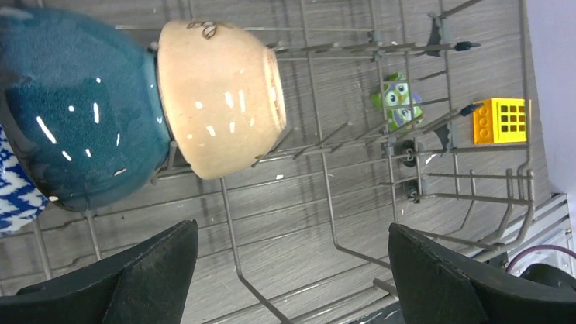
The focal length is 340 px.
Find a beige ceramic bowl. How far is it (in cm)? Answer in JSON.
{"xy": [221, 97], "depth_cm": 20.9}
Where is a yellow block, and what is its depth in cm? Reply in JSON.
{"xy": [500, 120], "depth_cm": 48.3}
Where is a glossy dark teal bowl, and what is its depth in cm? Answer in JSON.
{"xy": [77, 116], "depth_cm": 16.8}
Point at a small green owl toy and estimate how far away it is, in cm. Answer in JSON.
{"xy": [395, 97], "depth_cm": 41.3}
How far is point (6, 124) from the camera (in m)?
0.155
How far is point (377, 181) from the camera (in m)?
0.428
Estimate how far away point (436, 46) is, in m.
0.360
